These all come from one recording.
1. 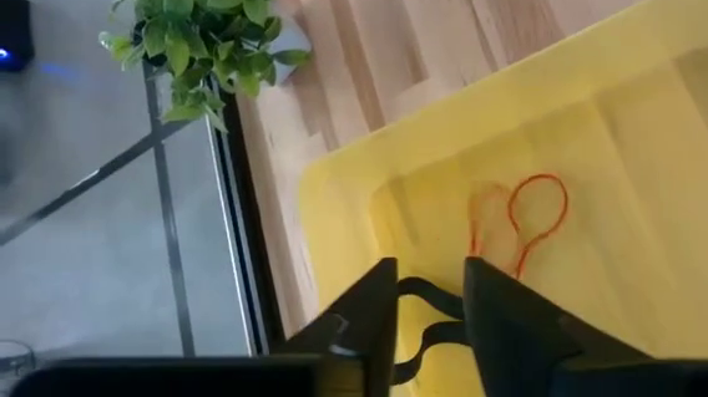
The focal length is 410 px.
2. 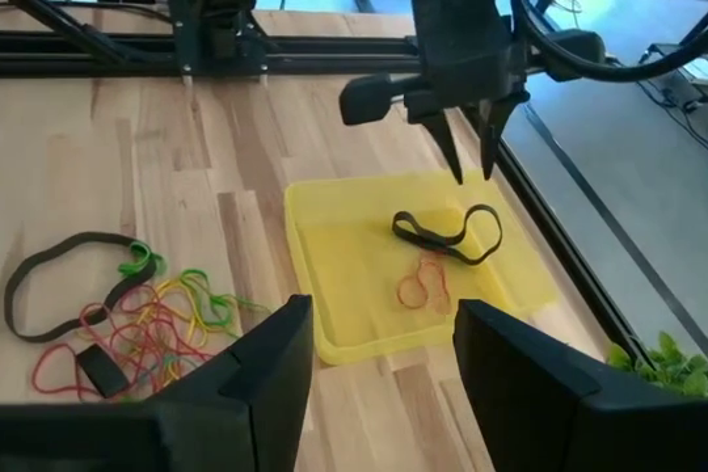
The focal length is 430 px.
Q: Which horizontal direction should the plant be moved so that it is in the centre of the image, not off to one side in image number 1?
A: right
